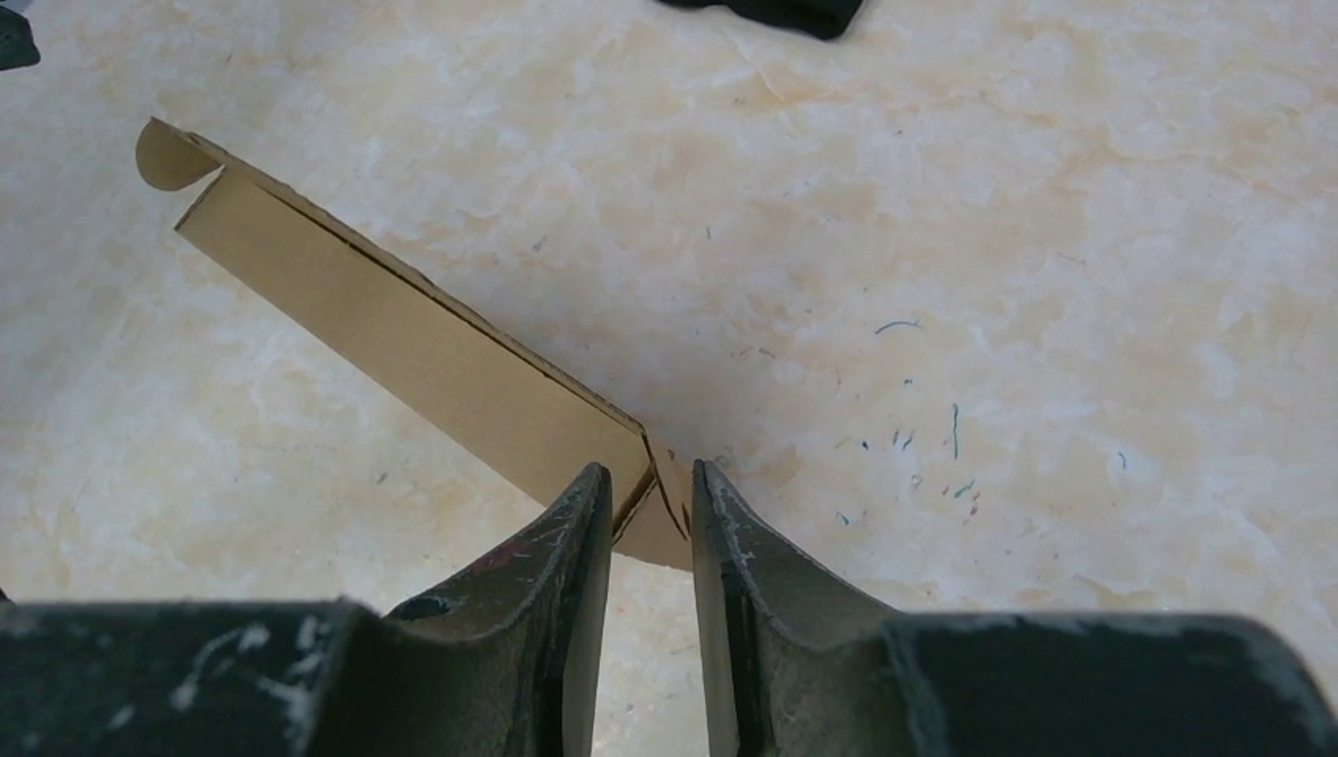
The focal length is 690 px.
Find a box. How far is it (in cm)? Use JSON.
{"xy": [494, 395], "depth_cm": 19.1}
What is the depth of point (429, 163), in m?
0.399
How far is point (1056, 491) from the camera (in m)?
0.281
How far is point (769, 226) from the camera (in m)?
0.344
